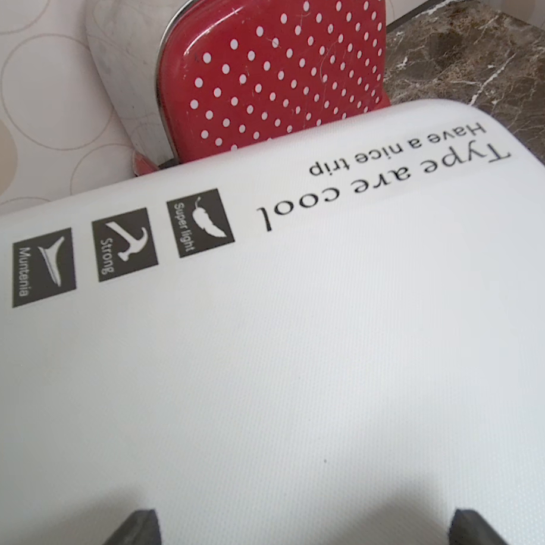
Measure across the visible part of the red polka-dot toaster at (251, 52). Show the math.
Real size ≈ 27.4 cm
Opposite edges: (93, 57), (383, 48)
Size in the image = sqrt((383 - 93)^2 + (57 - 48)^2) = 290 px
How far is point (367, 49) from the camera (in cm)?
39.5
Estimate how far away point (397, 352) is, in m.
0.122
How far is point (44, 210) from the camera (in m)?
0.156
